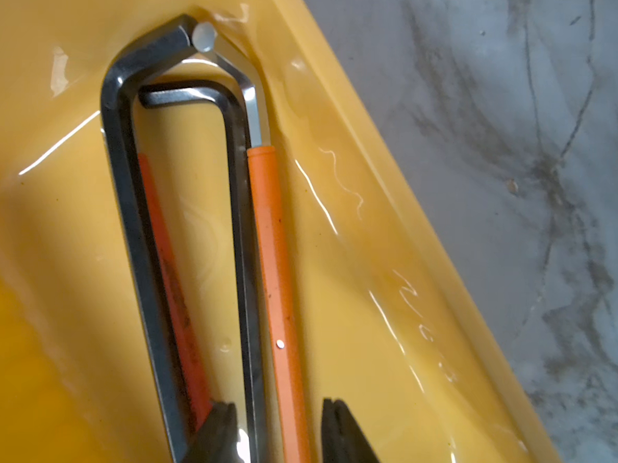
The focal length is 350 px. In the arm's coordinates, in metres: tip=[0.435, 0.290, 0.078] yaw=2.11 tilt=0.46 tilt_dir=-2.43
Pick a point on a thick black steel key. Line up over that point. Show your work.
Thick black steel key: at (135, 234)
Spot straight below the gripper: (292, 357)
Error right in the picture ≈ -0.057 m
Error up in the picture ≈ 0.045 m
Picture right, in the arm's axes = (cos(yaw), sin(yaw)) = (cos(2.11), sin(2.11)) = (-0.513, 0.858)
Picture up, in the arm's axes = (-sin(yaw), cos(yaw)) = (-0.858, -0.513)
Move = error right × picture right + error up × picture up = -0.057 × (-0.513, 0.858) + 0.045 × (-0.858, -0.513) = (-0.009, -0.072) m
Target = tip + move = (0.435, 0.290) + (-0.009, -0.072) = (0.426, 0.218) m
Length of the move = √((-0.009)² + (-0.072)²) = 0.073 m
Lined up to begin with (within 0.02 m)? 0.073 ≥ 0.02, so no
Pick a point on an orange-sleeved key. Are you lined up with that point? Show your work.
Orange-sleeved key: at (281, 288)
Spot straight below the gripper: (292, 357)
Error right in the picture ≈ -0.004 m
Error up in the picture ≈ 0.026 m
Picture right, in the arm's axes = (cos(yaw), sin(yaw)) = (cos(2.11), sin(2.11)) = (-0.513, 0.858)
Picture up, in the arm's axes = (-sin(yaw), cos(yaw)) = (-0.858, -0.513)
Move = error right × picture right + error up × picture up = -0.004 × (-0.513, 0.858) + 0.026 × (-0.858, -0.513) = (-0.020, -0.017) m
Target = tip + move = (0.435, 0.290) + (-0.020, -0.017) = (0.415, 0.273) m
Length of the move = √((-0.020)² + (-0.017)²) = 0.026 m
Lined up (within 0.02 m)? 0.026 ≥ 0.02, so no
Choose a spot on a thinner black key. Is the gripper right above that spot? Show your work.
Thinner black key: at (240, 213)
Spot straight below the gripper: (292, 357)
Error right in the picture ≈ -0.020 m
Error up in the picture ≈ 0.053 m
Picture right, in the arm's axes = (cos(yaw), sin(yaw)) = (cos(2.11), sin(2.11)) = (-0.513, 0.858)
Picture up, in the arm's axes = (-sin(yaw), cos(yaw)) = (-0.858, -0.513)
Move = error right × picture right + error up × picture up = -0.020 × (-0.513, 0.858) + 0.053 × (-0.858, -0.513) = (-0.035, -0.044) m
Target = tip + move = (0.435, 0.290) + (-0.035, -0.044) = (0.400, 0.246) m
Length of the move = √((-0.035)² + (-0.044)²) = 0.056 m
Lined up (within 0.02 m)? 0.056 ≥ 0.02, so no
